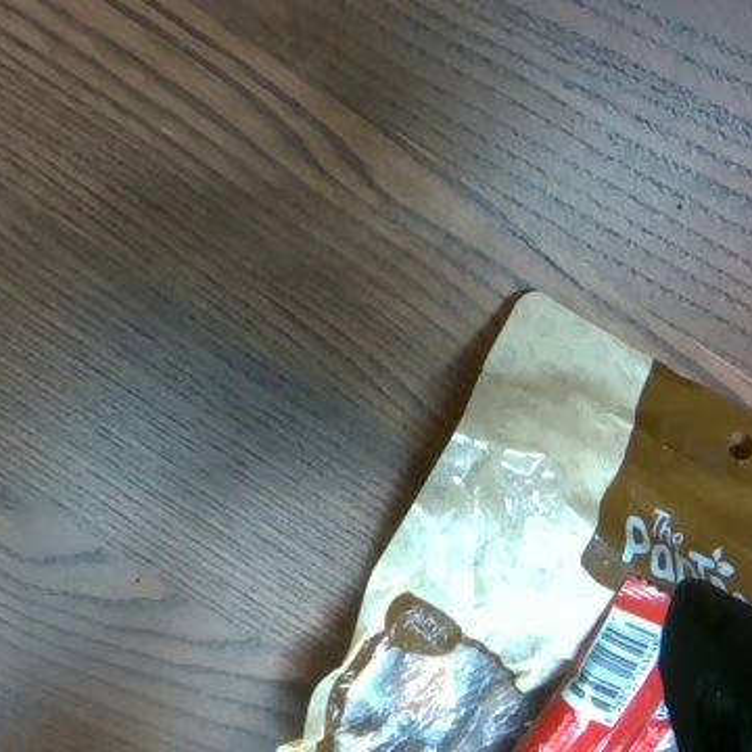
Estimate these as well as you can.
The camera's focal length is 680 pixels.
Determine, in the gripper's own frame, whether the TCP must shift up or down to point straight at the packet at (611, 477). down
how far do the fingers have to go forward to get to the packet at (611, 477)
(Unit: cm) about 8.5cm
